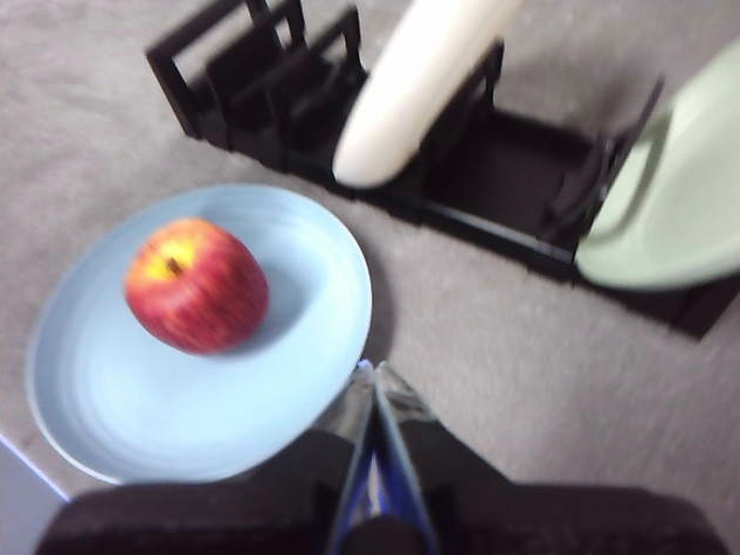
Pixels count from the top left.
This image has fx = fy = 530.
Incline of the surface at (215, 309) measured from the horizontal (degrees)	72
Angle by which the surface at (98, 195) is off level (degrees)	0
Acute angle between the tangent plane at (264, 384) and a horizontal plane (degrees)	4
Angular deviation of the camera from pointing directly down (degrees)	34
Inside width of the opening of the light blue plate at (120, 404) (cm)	18.9
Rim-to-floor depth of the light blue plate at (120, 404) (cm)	2.1
